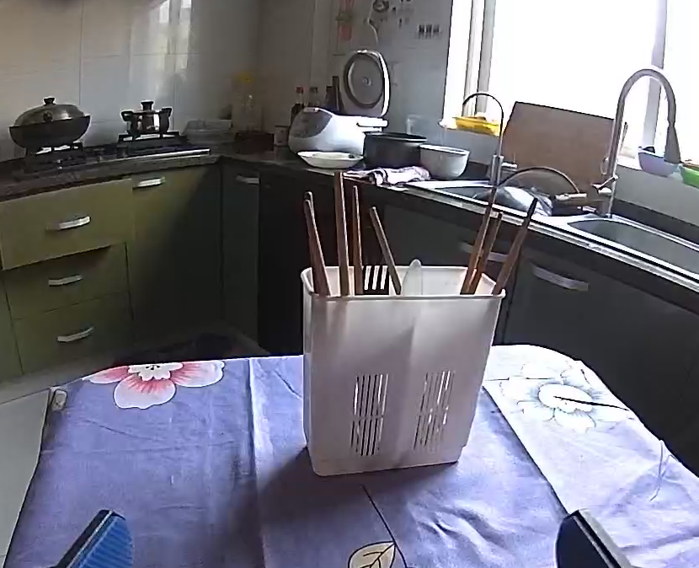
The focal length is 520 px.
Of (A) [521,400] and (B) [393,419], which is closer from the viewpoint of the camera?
(B) [393,419]

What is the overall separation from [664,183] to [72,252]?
179.2cm

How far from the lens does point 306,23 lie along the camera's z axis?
212.2cm

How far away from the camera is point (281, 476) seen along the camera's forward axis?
0.391 metres

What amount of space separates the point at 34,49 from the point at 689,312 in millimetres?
2356

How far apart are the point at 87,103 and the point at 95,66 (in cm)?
16.7

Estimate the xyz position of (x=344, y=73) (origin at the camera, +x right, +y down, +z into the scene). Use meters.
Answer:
(-0.019, -0.812, 1.880)

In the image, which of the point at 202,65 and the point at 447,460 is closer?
the point at 447,460

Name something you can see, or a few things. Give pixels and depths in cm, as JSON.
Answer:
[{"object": "tall curved tap", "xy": [612, 152], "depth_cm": 121.3}, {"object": "dark fork-like utensil", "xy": [379, 279], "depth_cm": 40.4}, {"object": "dark wok", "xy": [49, 125], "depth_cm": 157.4}]

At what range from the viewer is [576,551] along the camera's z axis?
0.092 metres

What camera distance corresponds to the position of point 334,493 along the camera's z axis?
0.377 meters

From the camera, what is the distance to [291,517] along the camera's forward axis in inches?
13.78

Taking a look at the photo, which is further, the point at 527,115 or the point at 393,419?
the point at 527,115

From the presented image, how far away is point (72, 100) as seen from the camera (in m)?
1.908

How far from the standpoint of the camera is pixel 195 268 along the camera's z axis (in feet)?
6.470

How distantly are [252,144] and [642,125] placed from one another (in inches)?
60.30

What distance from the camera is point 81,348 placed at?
1747 millimetres

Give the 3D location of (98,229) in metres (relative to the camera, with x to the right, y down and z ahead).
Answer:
(-0.823, -0.205, 1.570)
